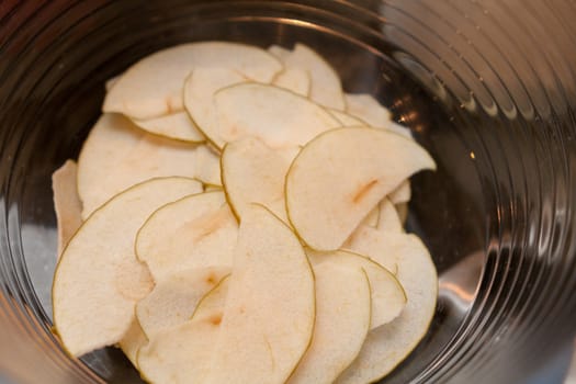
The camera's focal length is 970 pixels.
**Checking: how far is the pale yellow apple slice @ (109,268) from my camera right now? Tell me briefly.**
About 13.2 inches from the camera.

